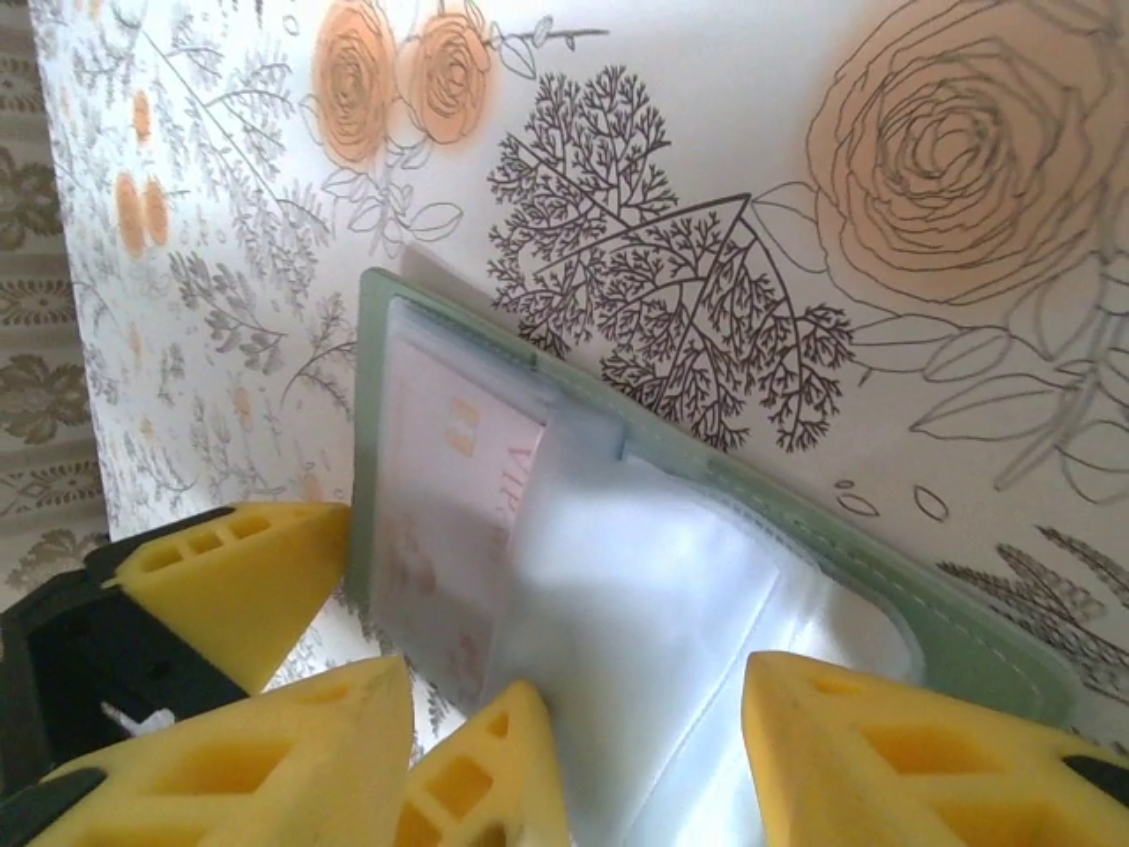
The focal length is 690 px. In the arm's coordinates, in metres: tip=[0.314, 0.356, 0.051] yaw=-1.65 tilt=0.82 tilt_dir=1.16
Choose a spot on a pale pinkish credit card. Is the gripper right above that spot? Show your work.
Pale pinkish credit card: at (456, 445)
Spot straight below the gripper: (721, 602)
Error right in the picture ≈ -0.069 m
Error up in the picture ≈ 0.018 m
Picture right, in the arm's axes = (cos(yaw), sin(yaw)) = (cos(-1.65), sin(-1.65)) = (-0.079, -0.997)
Picture up, in the arm's axes = (-sin(yaw), cos(yaw)) = (0.997, -0.079)
Move = error right * picture right + error up * picture up = -0.069 * (-0.079, -0.997) + 0.018 * (0.997, -0.079) = (0.023, 0.067) m
Target = tip + move = (0.314, 0.356) + (0.023, 0.067) = (0.337, 0.423) m
Length of the move = sqrt(0.023^2 + 0.067^2) = 0.071 m
Lined up (within 0.02 m)? 0.071 >= 0.02, so no
